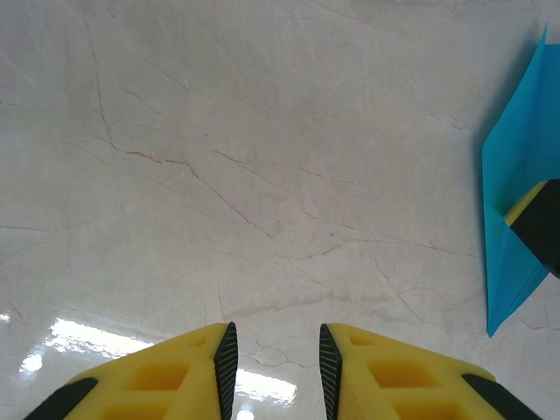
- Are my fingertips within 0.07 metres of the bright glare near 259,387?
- nope
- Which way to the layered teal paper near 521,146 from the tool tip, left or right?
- right
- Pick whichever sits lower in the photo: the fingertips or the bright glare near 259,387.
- the bright glare near 259,387
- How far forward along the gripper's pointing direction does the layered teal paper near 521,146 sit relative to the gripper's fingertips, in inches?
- 6 inches
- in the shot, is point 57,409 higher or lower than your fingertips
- lower
